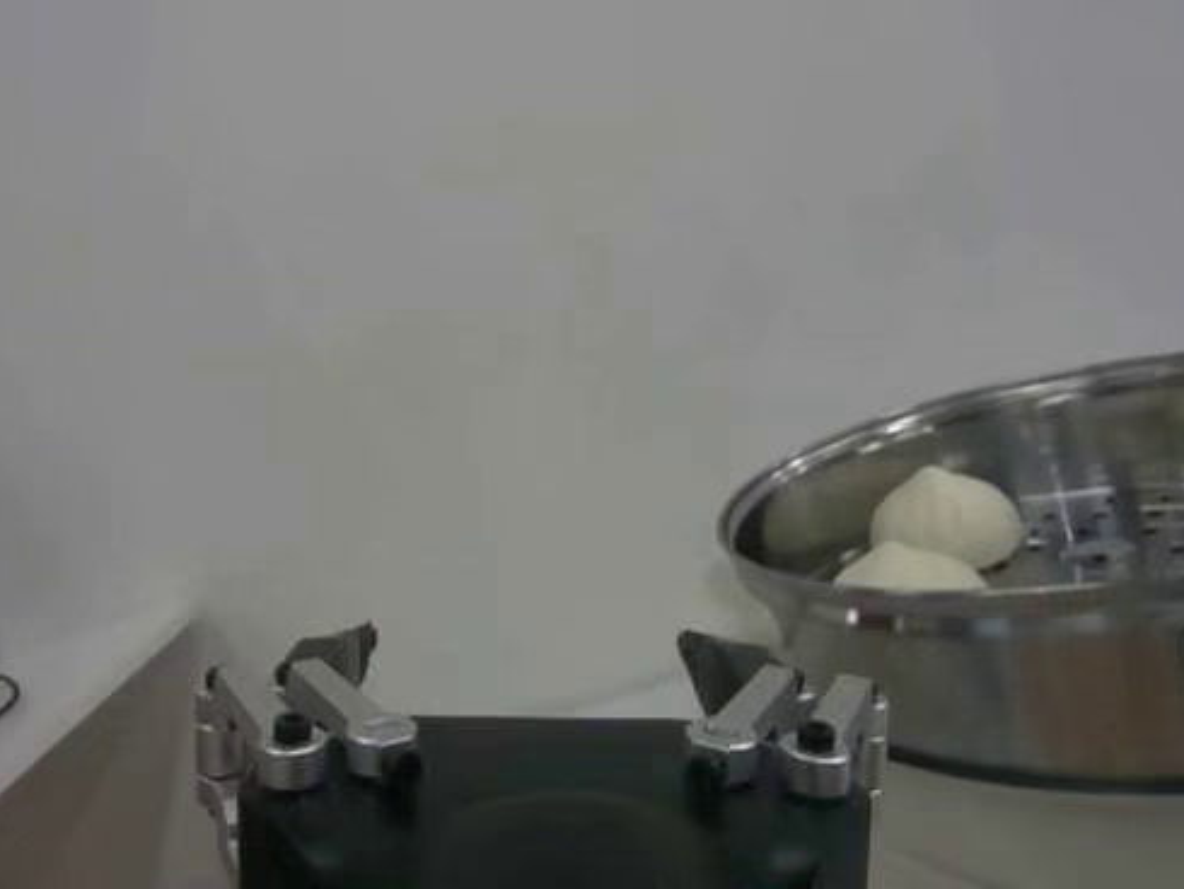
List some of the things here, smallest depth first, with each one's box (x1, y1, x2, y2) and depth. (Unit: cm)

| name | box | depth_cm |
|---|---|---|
| white steamed bun | [836, 541, 988, 592] | 36.5 |
| white steamed bun | [870, 466, 1025, 568] | 43.2 |

